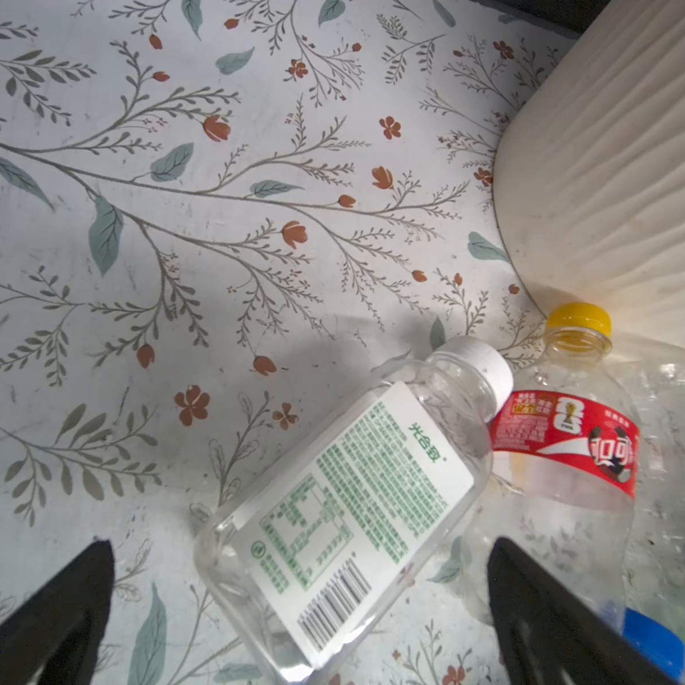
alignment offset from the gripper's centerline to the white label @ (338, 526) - Right 1.6cm, down 3.8cm.
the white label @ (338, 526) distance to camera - 14.9cm.
